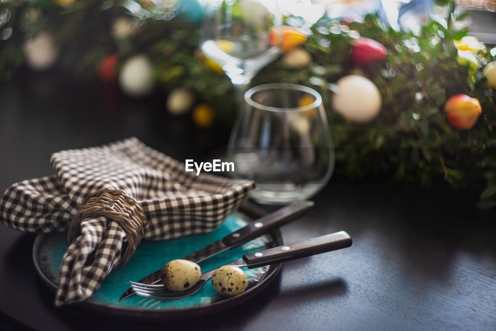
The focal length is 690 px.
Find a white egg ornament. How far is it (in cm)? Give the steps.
Location: (357, 99)
Edge pixels: (336, 81), (377, 115)
Apparent size = √((377 − 336)² + (115 − 81)²) = 53 px
True size ≈ 5.7 cm
Distance from the camera = focal length × true size / apparent size = 690 × 5.7 / 53 = 74.2 cm
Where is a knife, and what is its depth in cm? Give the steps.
Location: (238, 237)
Edge pixels: (119, 298), (312, 201)
Apparent size = √((312 − 119)² + (298 − 201)²) = 216 px
True size ≈ 19.2 cm
Distance from the camera = focal length × true size / apparent size = 690 × 19.2 / 216 = 61.3 cm
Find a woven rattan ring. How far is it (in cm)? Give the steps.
Location: (116, 213)
Edge pixels: (83, 204), (143, 230)
Apparent size = √((143 − 83)² + (230 − 204)²) = 65 px
True size ≈ 5.4 cm
Distance from the camera = focal length × true size / apparent size = 690 × 5.4 / 65 = 57.3 cm
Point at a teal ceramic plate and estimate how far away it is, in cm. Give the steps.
Location: (154, 261)
Edge pixels: (42, 277), (279, 267)
Apparent size = √((279 − 42)² + (277 − 267)²) = 237 px
True size ≈ 19.5 cm
Distance from the camera = focal length × true size / apparent size = 690 × 19.5 / 237 = 56.8 cm
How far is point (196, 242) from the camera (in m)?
0.623
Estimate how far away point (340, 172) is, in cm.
78.1
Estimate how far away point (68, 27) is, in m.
0.983
